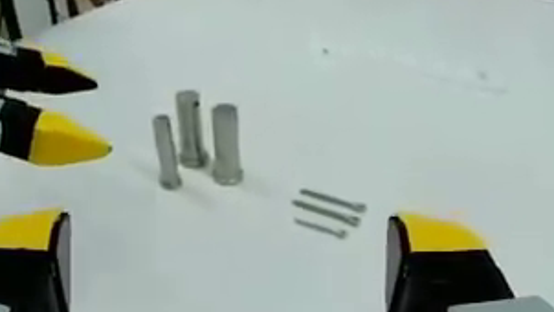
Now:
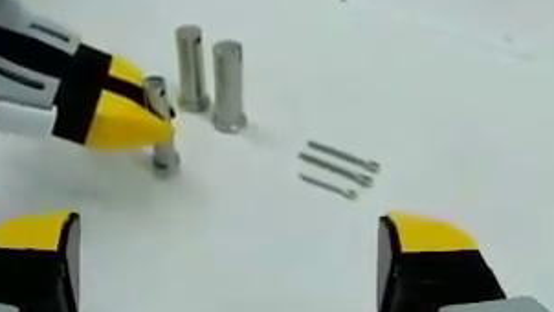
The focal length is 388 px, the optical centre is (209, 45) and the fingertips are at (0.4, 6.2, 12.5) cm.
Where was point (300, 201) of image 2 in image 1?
[294, 244]
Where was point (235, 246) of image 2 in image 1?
[239, 286]
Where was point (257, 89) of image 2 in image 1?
[251, 145]
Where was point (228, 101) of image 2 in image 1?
[226, 158]
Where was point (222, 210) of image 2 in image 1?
[221, 256]
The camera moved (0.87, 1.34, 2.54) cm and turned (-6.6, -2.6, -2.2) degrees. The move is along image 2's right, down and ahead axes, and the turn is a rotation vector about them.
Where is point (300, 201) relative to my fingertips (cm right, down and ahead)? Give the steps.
In image 1: (294, 244)
Lens distortion: too large to triangulate
Depth by eye ≈ 21.4 cm
Right of the camera ≈ 5.4 cm
Down from the camera ≈ 9.3 cm
Offset = (right, down, depth) − fingertips = (5.4, 9.3, 21.4) − (0.4, 6.2, 12.5) = (5.0, 3.1, 8.9) cm
Would the fingertips close on that exact spot? no
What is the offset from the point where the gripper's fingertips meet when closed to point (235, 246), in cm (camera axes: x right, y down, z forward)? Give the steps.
In image 1: (239, 286)
Lens distortion: too large to triangulate
Depth by eye ≈ 18.9 cm
Right of the camera ≈ 1.4 cm
Down from the camera ≈ 10.9 cm
Offset = (right, down, depth) − fingertips = (1.4, 10.9, 18.9) − (0.4, 6.2, 12.5) = (1.0, 4.7, 6.4) cm
Would the fingertips close on that exact spot? no
